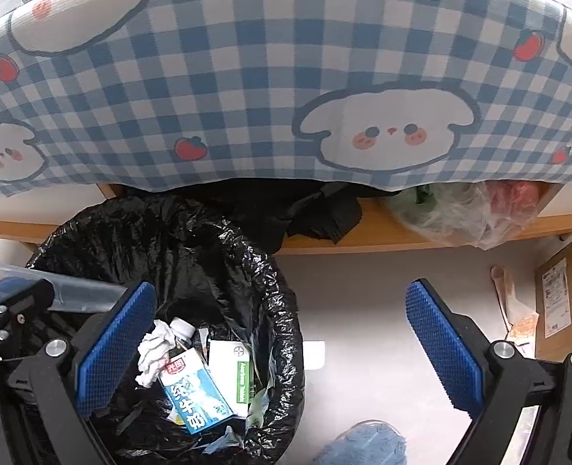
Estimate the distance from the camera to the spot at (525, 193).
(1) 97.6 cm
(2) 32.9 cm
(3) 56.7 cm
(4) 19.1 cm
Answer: (2) 32.9 cm
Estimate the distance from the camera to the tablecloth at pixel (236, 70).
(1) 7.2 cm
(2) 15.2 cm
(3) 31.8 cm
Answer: (2) 15.2 cm
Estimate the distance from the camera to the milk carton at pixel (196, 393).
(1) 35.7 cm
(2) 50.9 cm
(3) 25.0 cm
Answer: (1) 35.7 cm
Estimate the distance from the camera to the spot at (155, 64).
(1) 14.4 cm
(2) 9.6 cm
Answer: (1) 14.4 cm
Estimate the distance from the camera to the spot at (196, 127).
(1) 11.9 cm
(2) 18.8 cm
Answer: (2) 18.8 cm
